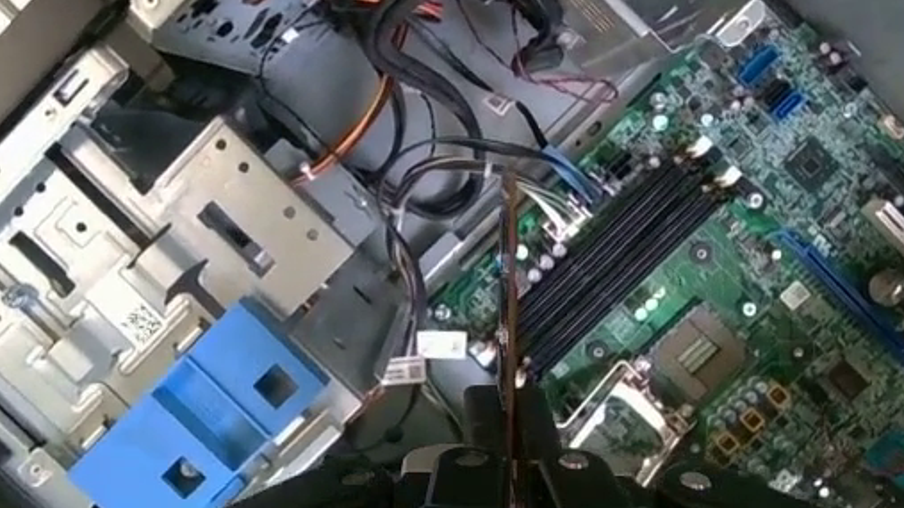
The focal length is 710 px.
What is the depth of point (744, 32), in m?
0.217
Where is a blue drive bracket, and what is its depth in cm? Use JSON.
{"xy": [173, 460], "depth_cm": 22.1}
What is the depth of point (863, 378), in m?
0.369
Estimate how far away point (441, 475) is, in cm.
10.9
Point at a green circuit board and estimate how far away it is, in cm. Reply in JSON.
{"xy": [819, 389], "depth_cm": 36.8}
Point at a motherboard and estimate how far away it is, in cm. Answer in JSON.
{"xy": [783, 296], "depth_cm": 36.8}
